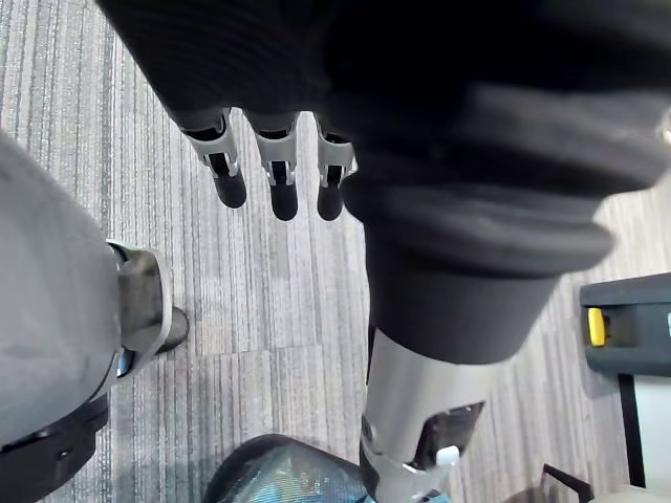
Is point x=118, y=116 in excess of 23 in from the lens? No.
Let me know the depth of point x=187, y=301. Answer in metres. Point x=187, y=301 sits about 0.435 m away.
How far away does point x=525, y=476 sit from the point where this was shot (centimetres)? I'd estimate 77.9 cm.
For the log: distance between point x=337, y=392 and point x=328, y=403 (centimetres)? About 2.3 cm, straight-line.
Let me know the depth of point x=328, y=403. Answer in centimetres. Point x=328, y=403 sits about 51.6 cm away.
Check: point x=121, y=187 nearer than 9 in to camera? No.
